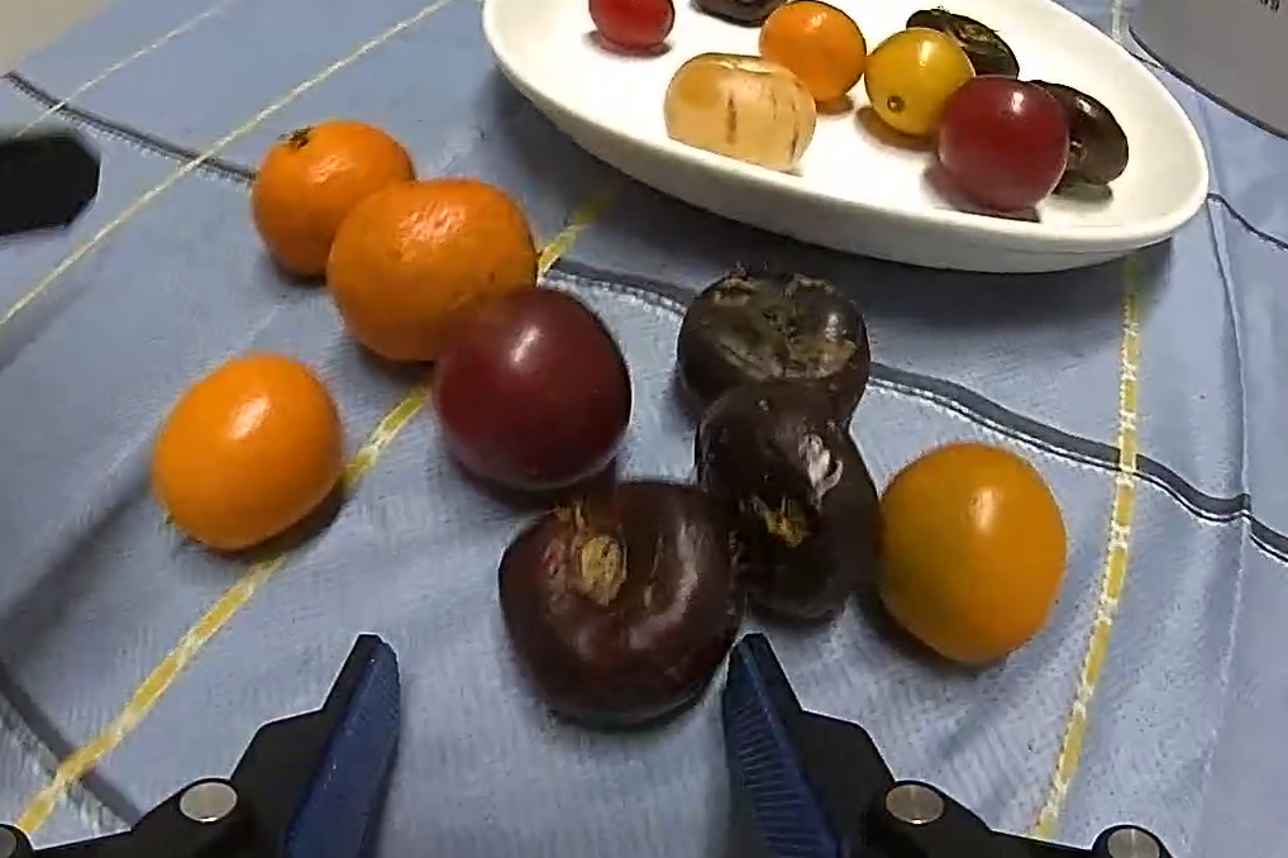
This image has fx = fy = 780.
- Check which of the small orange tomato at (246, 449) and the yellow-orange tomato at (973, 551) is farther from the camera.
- The small orange tomato.
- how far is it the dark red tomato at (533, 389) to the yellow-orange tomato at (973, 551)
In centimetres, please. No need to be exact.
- Approximately 8cm.
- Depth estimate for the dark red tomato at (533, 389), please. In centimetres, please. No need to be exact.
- Approximately 14cm.
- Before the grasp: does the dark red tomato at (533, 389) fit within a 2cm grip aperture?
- Nope.
